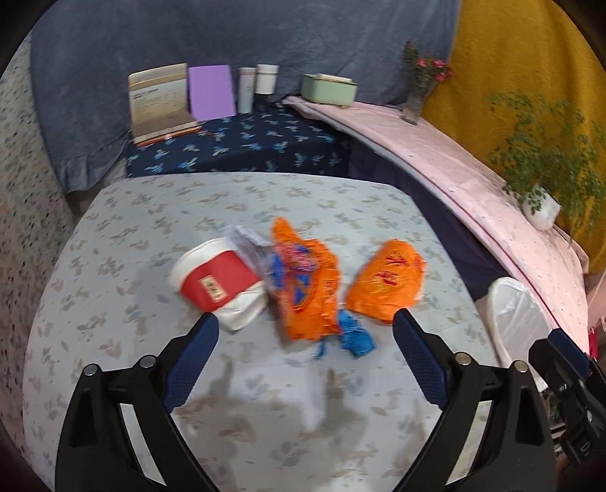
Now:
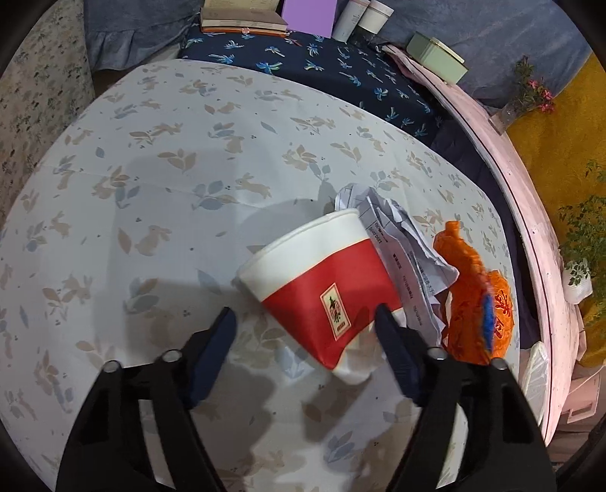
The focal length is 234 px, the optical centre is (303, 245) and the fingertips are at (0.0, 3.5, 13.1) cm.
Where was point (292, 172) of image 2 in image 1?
[200, 234]
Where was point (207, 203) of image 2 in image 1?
[157, 263]
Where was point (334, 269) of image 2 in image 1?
[208, 268]
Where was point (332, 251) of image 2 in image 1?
[206, 260]
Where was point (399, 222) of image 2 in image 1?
[245, 236]
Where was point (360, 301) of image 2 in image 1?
[228, 281]
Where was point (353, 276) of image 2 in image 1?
[220, 269]
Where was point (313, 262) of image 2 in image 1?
[196, 267]
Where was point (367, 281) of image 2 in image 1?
[230, 270]
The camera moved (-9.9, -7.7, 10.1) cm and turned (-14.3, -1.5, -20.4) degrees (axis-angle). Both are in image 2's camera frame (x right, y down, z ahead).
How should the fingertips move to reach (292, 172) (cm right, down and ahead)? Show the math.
Match in image 1: (200, 234)
Lens distortion: too large to triangulate
Estimated depth ≈ 18.7 cm
Right of the camera ≈ -1.0 cm
Down from the camera ≈ -6.1 cm
Offset = (right, down, depth) - fingertips = (-1.0, -6.1, 18.7) - (0.0, 3.5, 13.1) = (-1.0, -9.6, 5.6) cm
Between the fingers? no
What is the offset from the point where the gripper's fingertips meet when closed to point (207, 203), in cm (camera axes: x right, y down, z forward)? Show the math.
Match in image 1: (157, 263)
Lens distortion: too large to triangulate
Estimated depth ≈ 15.2 cm
Right of the camera ≈ -6.7 cm
Down from the camera ≈ -3.0 cm
Offset = (right, down, depth) - fingertips = (-6.7, -3.0, 15.2) - (0.0, 3.5, 13.1) = (-6.7, -6.5, 2.1) cm
Between the fingers? no
